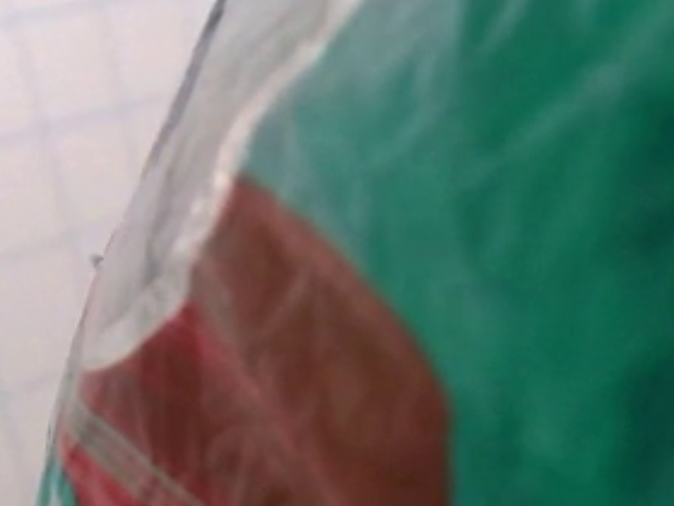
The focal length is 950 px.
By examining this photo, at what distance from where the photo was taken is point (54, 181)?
627 millimetres

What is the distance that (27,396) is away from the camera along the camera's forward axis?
0.625 m

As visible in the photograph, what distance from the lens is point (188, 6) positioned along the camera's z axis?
2.277 feet

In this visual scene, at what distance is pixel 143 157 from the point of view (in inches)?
26.56

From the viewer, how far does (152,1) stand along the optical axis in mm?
672
